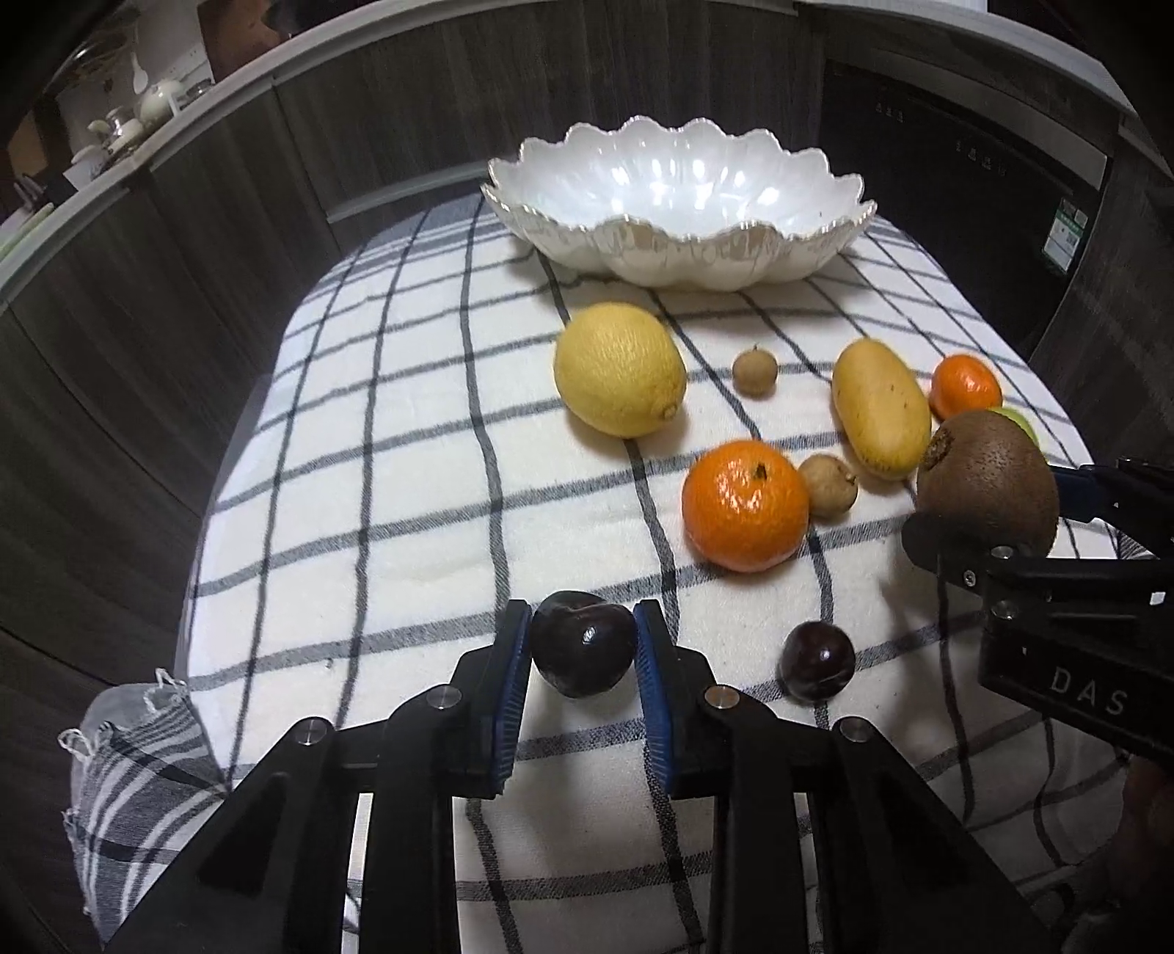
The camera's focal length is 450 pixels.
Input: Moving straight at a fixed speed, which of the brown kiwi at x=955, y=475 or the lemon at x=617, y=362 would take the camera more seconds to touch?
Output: the lemon
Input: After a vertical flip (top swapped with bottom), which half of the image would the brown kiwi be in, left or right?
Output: right
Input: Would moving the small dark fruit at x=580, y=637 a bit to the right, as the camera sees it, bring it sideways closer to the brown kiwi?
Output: yes
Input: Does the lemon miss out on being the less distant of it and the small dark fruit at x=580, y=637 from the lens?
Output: yes
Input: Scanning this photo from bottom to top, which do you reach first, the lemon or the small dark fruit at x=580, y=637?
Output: the small dark fruit
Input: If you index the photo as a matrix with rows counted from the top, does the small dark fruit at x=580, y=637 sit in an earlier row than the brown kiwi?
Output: no
